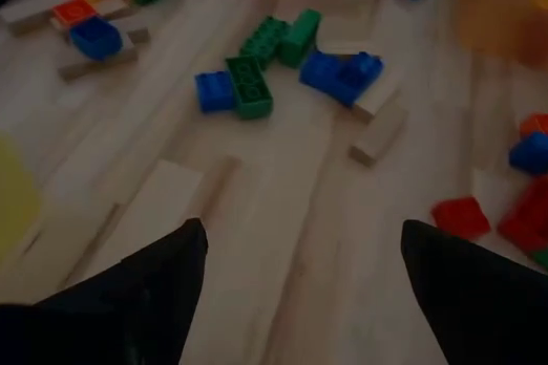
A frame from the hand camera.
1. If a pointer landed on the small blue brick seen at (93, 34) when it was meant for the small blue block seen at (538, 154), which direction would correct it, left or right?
Right
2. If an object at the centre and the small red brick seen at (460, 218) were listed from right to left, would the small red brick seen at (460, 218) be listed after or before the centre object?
Before
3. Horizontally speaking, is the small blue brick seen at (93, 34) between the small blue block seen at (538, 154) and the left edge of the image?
Yes
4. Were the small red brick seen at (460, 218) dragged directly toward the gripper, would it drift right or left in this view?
Left
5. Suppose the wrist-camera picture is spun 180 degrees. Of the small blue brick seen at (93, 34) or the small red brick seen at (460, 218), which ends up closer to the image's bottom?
The small blue brick
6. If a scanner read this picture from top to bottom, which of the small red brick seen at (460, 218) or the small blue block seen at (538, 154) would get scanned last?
The small red brick
